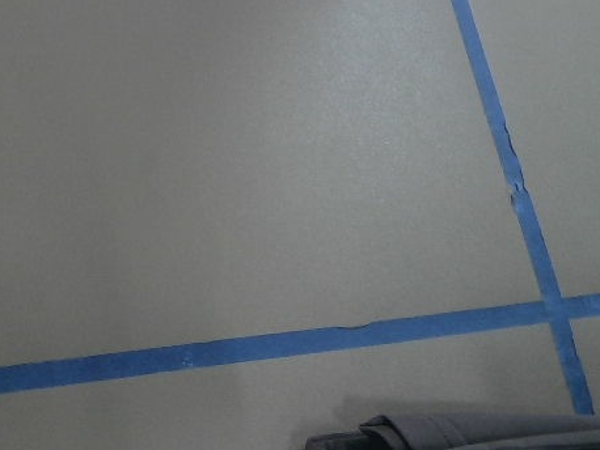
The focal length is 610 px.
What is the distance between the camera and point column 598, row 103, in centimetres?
roughly 32.9 cm

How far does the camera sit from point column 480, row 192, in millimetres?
roughly 298 mm

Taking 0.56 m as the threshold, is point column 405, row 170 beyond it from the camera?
nope

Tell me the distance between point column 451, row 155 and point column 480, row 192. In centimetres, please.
roughly 2.3 cm

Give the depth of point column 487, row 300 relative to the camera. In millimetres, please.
roughly 281 mm

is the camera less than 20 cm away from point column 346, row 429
nope

